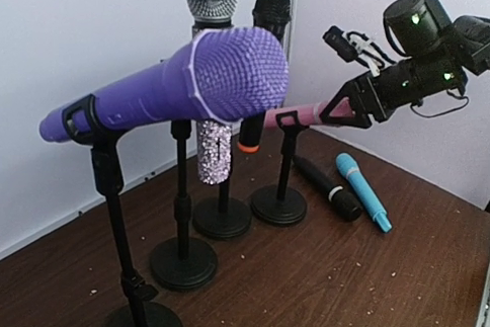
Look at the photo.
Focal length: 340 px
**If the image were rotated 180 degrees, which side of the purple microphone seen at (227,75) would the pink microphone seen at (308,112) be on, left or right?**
left

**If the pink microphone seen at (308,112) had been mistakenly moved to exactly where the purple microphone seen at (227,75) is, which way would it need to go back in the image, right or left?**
right

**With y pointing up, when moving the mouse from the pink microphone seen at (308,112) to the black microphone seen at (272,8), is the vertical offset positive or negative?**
positive

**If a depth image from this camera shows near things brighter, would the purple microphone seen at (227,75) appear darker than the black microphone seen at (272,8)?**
no

